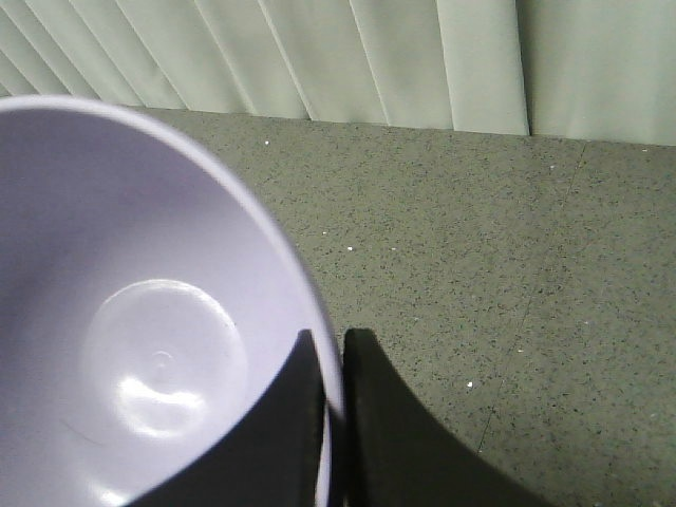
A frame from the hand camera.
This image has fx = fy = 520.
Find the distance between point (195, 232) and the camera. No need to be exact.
15 cm.

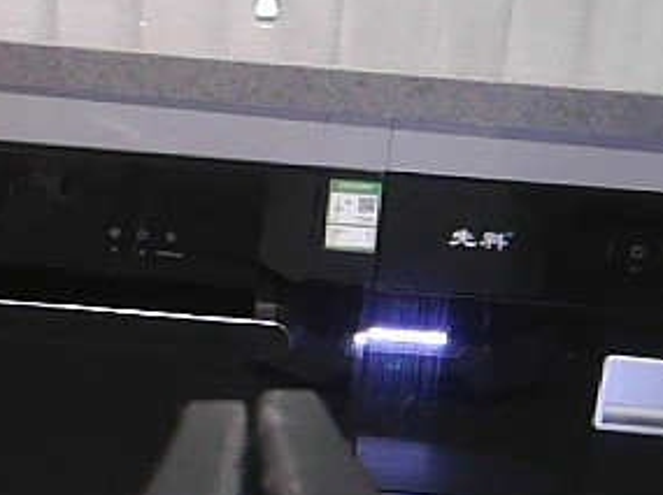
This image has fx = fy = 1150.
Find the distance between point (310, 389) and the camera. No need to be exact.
106 cm.

